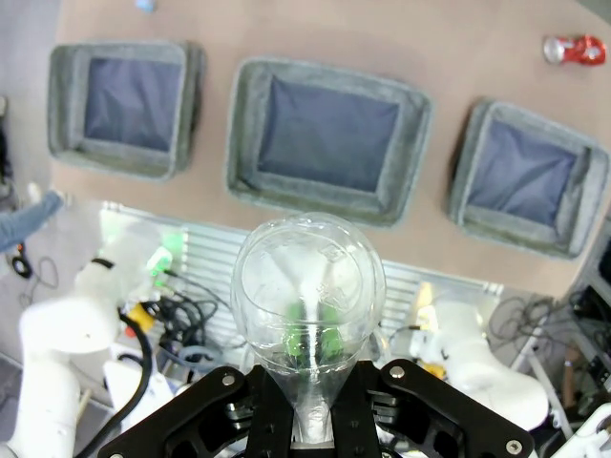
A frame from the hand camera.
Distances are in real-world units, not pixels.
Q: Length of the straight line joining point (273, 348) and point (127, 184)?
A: The distance from point (273, 348) to point (127, 184) is 63.4 centimeters.
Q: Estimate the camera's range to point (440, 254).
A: Point (440, 254) lies at roughly 62.6 centimeters from the camera.
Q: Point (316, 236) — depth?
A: Point (316, 236) appears at a camera distance of 12.0 centimeters.
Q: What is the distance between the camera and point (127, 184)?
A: The depth of point (127, 184) is 62.4 centimeters.
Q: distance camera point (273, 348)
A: Along the camera's viewing axis, point (273, 348) is 10.3 centimeters out.
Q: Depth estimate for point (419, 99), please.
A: The z-distance from the camera to point (419, 99) is 47.2 centimeters.
